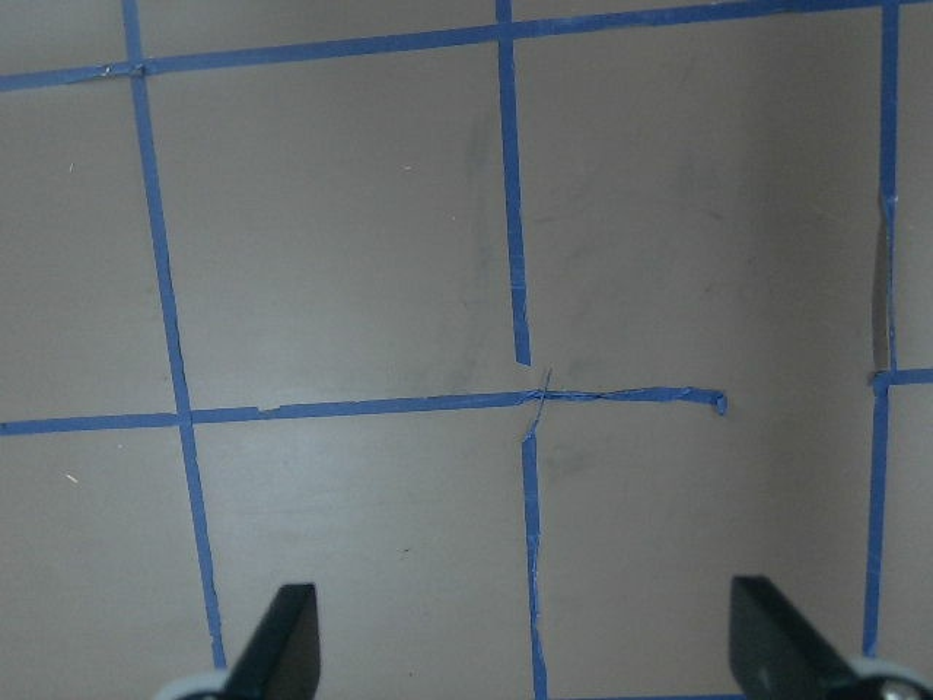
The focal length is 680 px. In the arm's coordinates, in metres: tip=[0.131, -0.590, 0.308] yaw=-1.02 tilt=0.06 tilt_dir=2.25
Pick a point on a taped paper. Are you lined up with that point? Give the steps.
Taped paper: pixel (526, 394)
Spot straight below the gripper: (515, 386)
Error right in the image ≈ 0.008 m
Error up in the image ≈ -0.006 m
Image right, in the arm's axes = (cos(yaw), sin(yaw)) = (cos(-1.02), sin(-1.02)) = (0.523, -0.852)
Image up, in the arm's axes = (-sin(yaw), cos(yaw)) = (0.852, 0.523)
Move = error right × image right + error up × image up = 0.008 × (0.523, -0.852) + (-0.006) × (0.852, 0.523) = (-0.001, -0.010) m
Target = tip + move = (0.131, -0.590) + (-0.001, -0.010) = (0.130, -0.600) m
Distance to move = √((-0.001)² + (-0.010)²) = 0.010 m
Lined up (within 0.02 m)? 0.010 < 0.02, so yes
